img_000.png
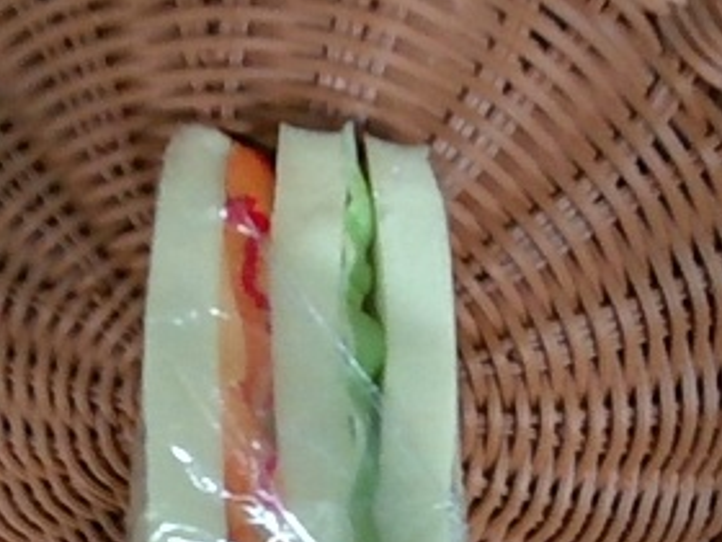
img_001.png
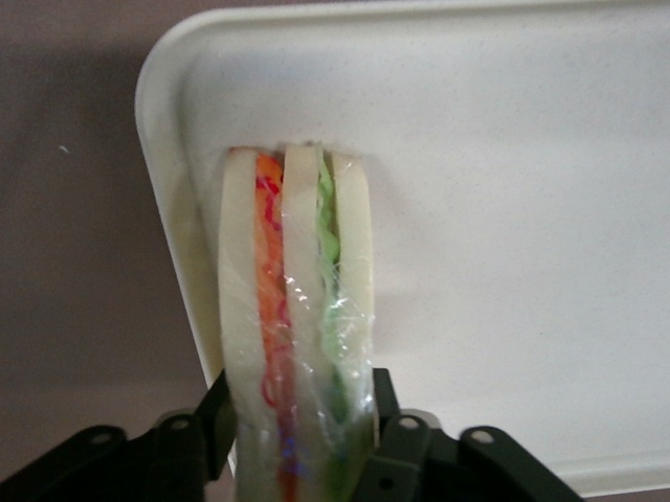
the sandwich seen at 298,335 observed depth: 0.120 meters.
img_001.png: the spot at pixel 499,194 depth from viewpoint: 0.165 meters.
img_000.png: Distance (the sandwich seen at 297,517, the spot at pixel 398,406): 0.023 meters.
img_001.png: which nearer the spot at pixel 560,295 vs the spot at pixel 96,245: The spot at pixel 96,245.
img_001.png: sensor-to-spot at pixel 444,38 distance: 0.138 meters.
